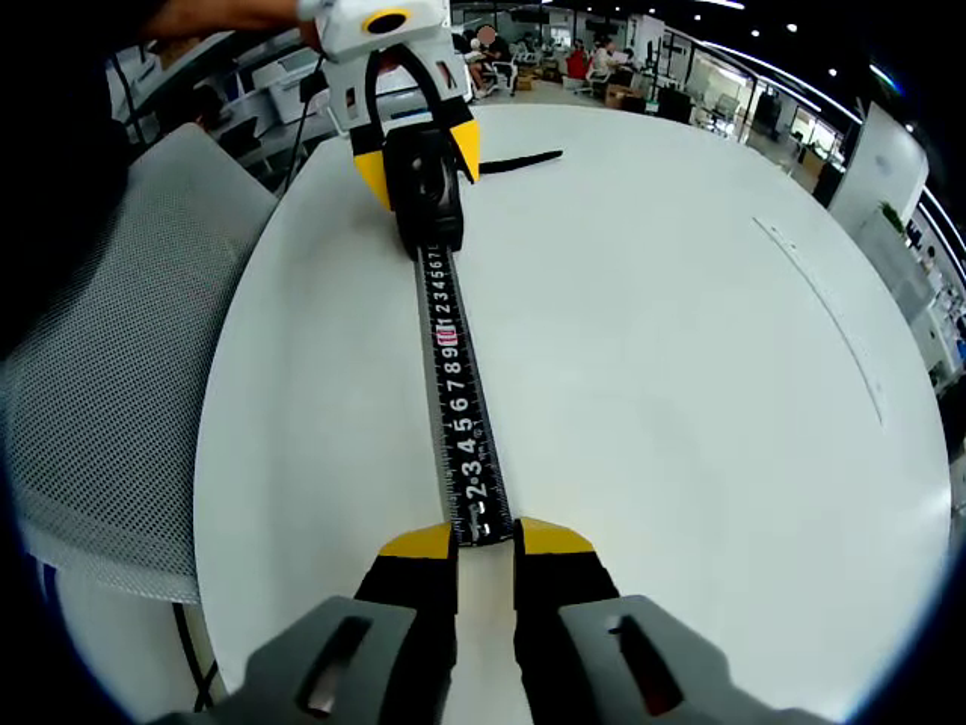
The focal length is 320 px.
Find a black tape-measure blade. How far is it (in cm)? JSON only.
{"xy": [480, 520], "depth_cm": 11.5}
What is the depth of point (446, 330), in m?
0.166
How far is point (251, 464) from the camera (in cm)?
13.8
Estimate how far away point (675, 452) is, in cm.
13.7
